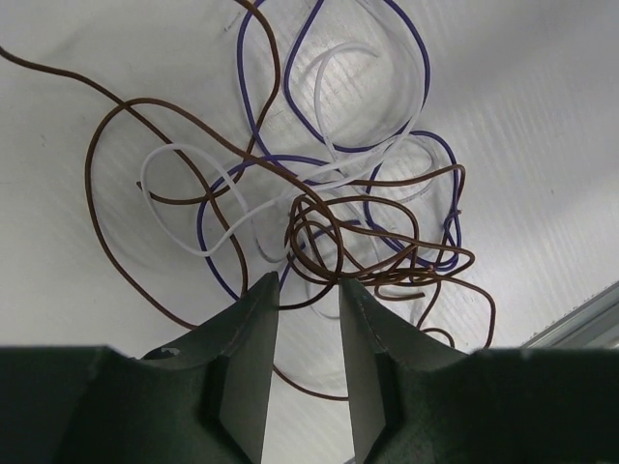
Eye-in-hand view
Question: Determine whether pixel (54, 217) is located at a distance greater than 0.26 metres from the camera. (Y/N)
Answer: N

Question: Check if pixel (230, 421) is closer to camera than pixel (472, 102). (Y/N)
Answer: Y

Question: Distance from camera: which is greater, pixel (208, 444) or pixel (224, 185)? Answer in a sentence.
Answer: Pixel (224, 185) is further.

